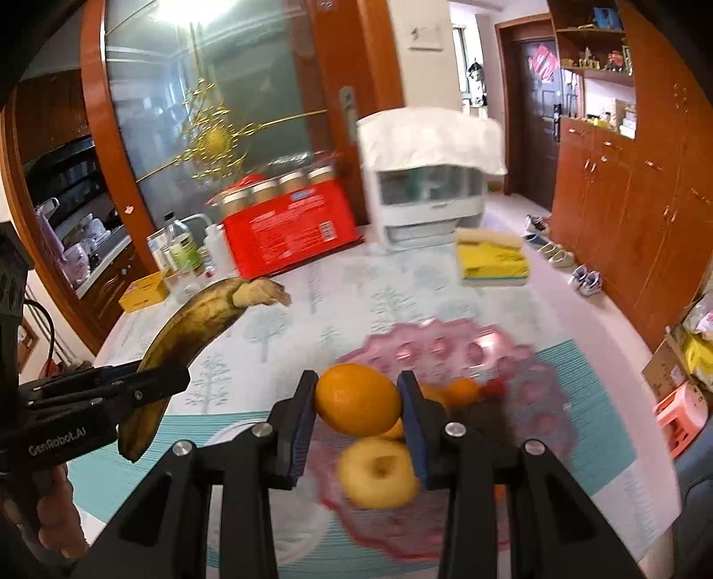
nearer the camera? the point at x=350, y=283 or the point at x=435, y=383
Answer in a sentence. -> Of the point at x=350, y=283 and the point at x=435, y=383, the lower depth value goes to the point at x=435, y=383.
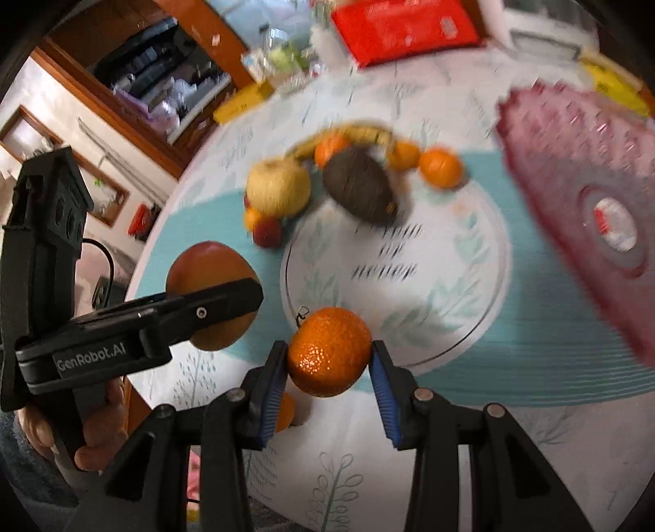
nearer the camera? the point at x=416, y=293 or the point at x=249, y=132
Answer in a sentence. -> Of the point at x=416, y=293 and the point at x=249, y=132, the lower depth value goes to the point at x=416, y=293.
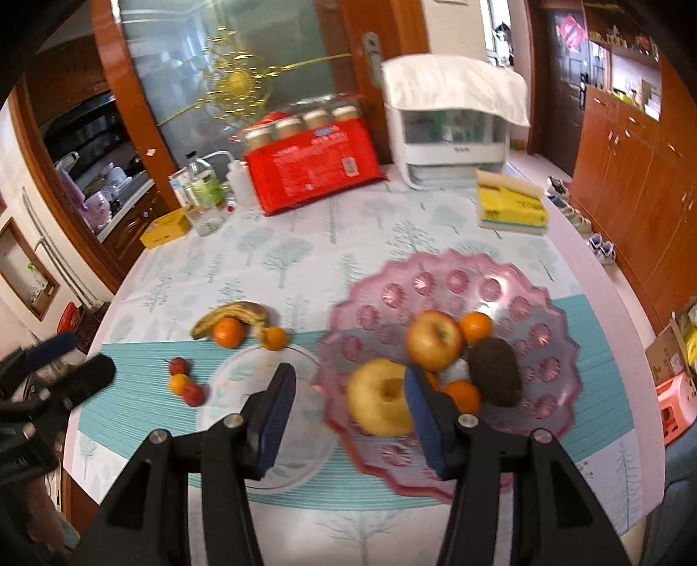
nearer the camera? the point at x=486, y=436 or the point at x=160, y=261
Answer in a sentence. -> Of the point at x=486, y=436 and the point at x=160, y=261, the lower depth value goes to the point at x=486, y=436.
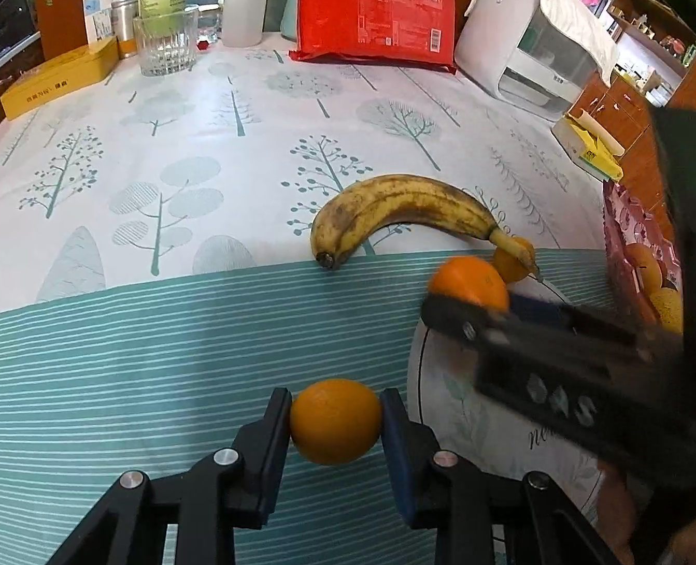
nearer the camera? the point at x=392, y=279 or the point at x=134, y=112
Answer in a sentence. -> Of the point at x=392, y=279 and the point at x=134, y=112, the lower depth value goes to the point at x=392, y=279.
